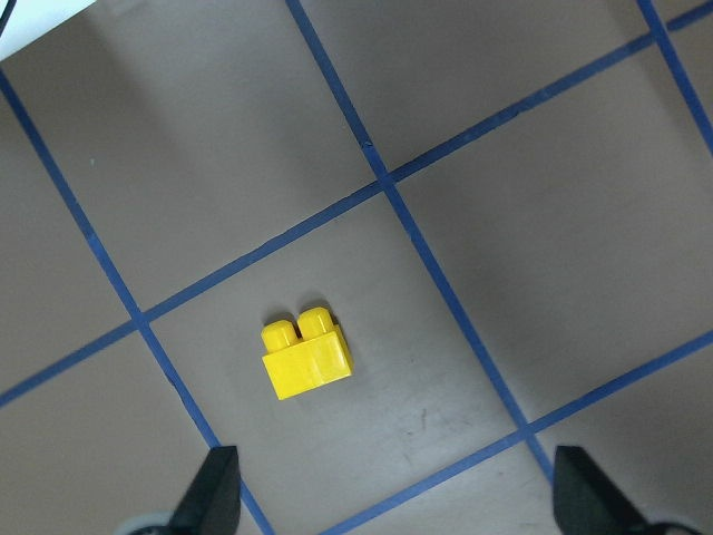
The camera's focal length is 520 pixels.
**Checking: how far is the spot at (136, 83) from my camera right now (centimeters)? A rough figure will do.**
41

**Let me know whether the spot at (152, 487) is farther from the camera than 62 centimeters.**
No.

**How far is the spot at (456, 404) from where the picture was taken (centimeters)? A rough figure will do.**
43

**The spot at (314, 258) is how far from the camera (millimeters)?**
421

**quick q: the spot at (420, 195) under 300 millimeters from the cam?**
No.

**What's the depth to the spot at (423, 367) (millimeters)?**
427

